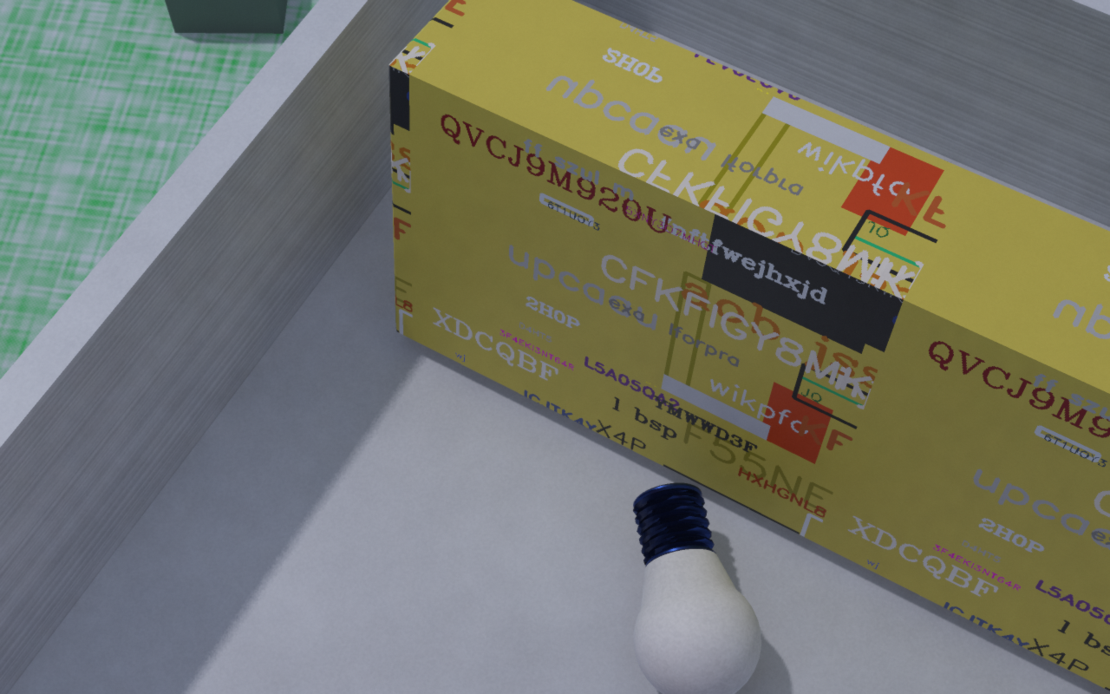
The vector from the bulb at column 688, row 600 to point column 818, row 95 has a length of 16.6 cm.
In this photo, of point column 283, row 209 and point column 818, row 95, the one closer to the camera is point column 283, row 209.
The distance from the camera to point column 336, row 347 is 42.5 cm.
The distance from the camera to the bulb at column 688, row 600 is 36.1 cm.
The actual distance between point column 336, row 347 and point column 283, row 209 is close to 4.4 cm.
The real-world distance between point column 892, row 584 and point column 676, row 592 is approximately 6.0 cm.
The 3D distance between point column 534, row 352 and point column 477, row 166 comes to 5.7 cm.
In this image, the depth of point column 477, row 166 is roughly 35.7 cm.
